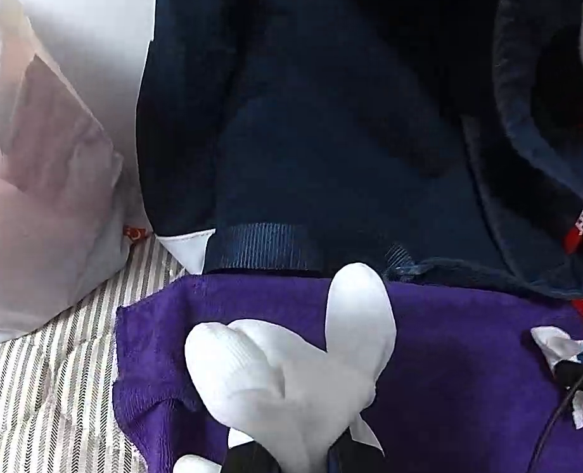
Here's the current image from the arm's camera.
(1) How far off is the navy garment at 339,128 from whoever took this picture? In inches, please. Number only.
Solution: 10.8
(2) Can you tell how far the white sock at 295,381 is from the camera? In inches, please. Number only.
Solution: 4.1
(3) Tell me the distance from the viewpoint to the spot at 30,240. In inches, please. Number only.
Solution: 7.0
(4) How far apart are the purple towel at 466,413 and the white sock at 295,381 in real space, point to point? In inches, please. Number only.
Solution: 7.2
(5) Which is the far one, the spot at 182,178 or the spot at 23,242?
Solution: spot at 182,178
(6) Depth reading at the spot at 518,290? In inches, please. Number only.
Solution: 10.1
